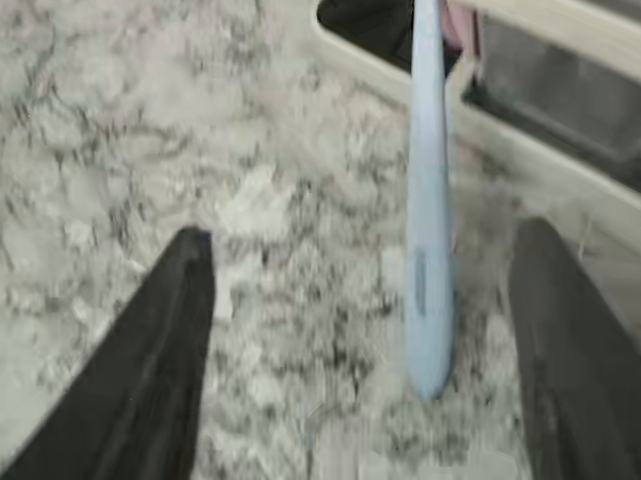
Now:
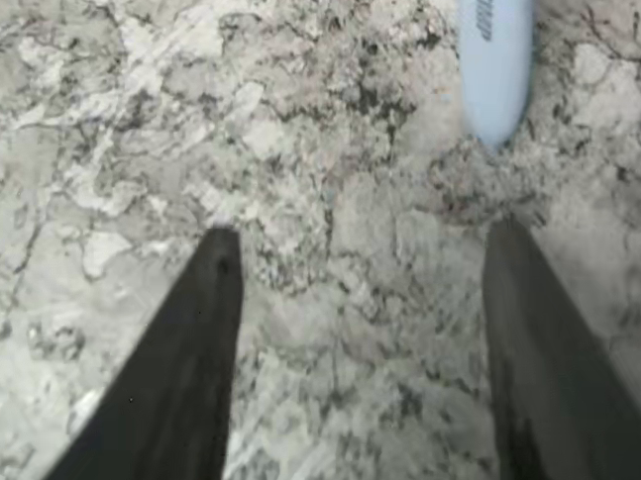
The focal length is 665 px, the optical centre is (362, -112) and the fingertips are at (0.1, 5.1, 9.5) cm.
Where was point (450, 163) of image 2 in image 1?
[398, 412]
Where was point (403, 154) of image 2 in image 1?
[364, 404]
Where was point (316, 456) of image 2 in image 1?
out of view
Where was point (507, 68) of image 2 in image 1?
[436, 341]
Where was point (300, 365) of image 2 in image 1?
out of view
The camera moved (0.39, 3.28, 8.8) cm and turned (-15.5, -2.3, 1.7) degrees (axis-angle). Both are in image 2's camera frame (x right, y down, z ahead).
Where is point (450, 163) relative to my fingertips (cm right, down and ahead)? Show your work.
Match in image 1: (398, 412)
Lens distortion: small, but non-square pixels can throw off triangulation
Depth by eye ≈ 14.4 cm
Right of the camera ≈ 1.9 cm
Down from the camera ≈ 5.6 cm
Offset = (right, down, depth) - fingertips = (1.9, 5.6, 14.4) - (0.1, 5.1, 9.5) = (1.8, 0.5, 4.9) cm
Would closing now pinch that exact spot? no
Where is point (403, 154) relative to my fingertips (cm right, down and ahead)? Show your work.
Match in image 1: (364, 404)
Lens distortion: small
With the camera's turn undone = (364, 404) rotated by (15.5, 2.3, -1.7) degrees = (399, 161)
Parallax in y = 161 - 154 = 7 px, too small to triangulate
Depth by eye ≈ 14.6 cm
Right of the camera ≈ 0.9 cm
Down from the camera ≈ 5.5 cm
Offset = (right, down, depth) - fingertips = (0.9, 5.5, 14.6) - (0.1, 5.1, 9.5) = (0.8, 0.4, 5.1) cm
Would closing now pinch that exact spot? no
